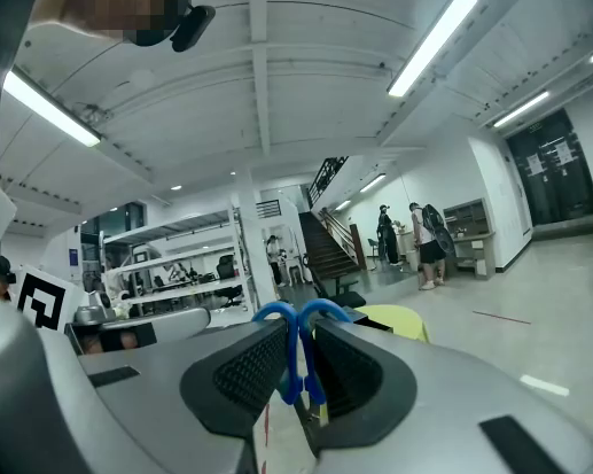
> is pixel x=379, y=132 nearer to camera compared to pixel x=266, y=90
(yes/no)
no
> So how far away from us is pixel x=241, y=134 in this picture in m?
2.00 meters
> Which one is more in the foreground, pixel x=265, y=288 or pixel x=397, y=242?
pixel x=265, y=288
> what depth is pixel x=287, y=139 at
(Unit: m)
2.33 meters
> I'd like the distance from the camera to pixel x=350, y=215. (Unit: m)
6.13 meters
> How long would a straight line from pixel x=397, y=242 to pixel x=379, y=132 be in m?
2.72 meters
